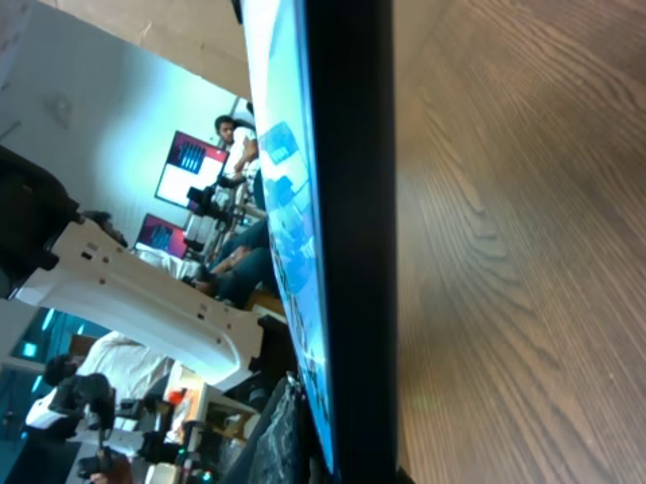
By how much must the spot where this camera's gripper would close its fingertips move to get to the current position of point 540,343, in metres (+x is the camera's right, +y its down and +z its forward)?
(0.159, 0.041, 0.224)

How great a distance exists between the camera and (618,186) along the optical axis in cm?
31.0

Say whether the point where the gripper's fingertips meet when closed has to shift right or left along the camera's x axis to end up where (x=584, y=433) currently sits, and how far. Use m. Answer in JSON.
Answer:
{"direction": "right", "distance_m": 0.160}

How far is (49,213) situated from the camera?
324 millimetres

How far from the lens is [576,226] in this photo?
330 mm

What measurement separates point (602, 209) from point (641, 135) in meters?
0.059

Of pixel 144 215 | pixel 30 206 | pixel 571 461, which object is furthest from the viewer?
pixel 144 215

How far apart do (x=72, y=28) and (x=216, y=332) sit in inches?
169.62

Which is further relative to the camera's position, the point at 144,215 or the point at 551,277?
the point at 144,215

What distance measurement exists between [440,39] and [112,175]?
3.956 meters

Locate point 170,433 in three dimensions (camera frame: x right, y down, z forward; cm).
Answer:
(-53.6, 67.4, 153.7)

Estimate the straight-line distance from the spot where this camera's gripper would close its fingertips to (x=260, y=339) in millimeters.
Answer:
327

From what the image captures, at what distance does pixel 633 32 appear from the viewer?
1.161 feet

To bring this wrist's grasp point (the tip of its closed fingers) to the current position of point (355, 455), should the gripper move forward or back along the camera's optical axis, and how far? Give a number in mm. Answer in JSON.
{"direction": "back", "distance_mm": 36}

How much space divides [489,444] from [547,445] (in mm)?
51

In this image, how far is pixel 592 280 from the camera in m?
0.300

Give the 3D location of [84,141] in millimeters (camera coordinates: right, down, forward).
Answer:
(-2164, -909, 3964)

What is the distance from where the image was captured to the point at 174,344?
38.0 centimetres

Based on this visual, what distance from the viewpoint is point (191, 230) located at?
3522 mm

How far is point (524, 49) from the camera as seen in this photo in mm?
489

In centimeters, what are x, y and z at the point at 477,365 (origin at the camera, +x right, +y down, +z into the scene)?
(13.0, 10.4, 36.7)

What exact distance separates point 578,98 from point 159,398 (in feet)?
6.013

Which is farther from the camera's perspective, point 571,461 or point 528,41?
point 528,41

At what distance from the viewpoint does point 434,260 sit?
1.599ft

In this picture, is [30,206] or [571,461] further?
[30,206]

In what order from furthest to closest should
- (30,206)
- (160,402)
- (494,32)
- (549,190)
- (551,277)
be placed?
(160,402) > (494,32) > (549,190) > (551,277) > (30,206)
